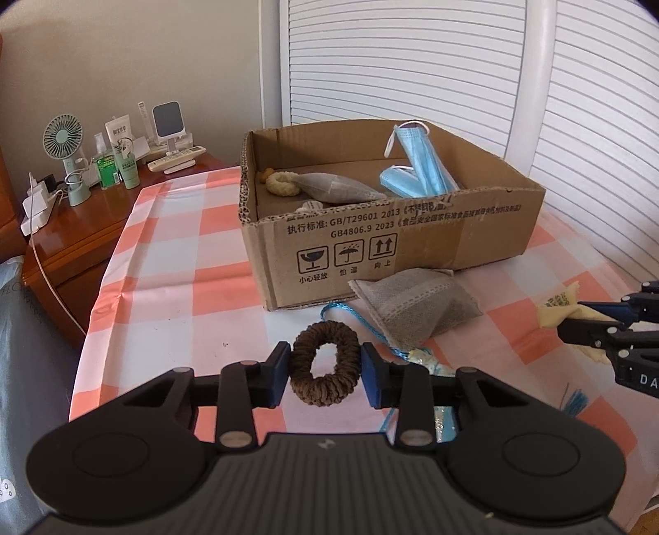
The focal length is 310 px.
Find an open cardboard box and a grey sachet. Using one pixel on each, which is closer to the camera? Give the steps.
Open cardboard box: pixel (412, 246), depth ≈ 21.3 cm
Grey sachet: pixel (337, 189), depth ≈ 27.2 cm
Depths: 21.3 < 27.2
Closer: open cardboard box
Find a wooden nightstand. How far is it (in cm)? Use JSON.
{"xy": [82, 222], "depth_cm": 44.3}
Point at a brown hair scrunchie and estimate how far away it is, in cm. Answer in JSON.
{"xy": [325, 329], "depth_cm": 15.2}
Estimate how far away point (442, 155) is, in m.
0.364
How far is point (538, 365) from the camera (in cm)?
17.6
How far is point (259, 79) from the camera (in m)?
0.833
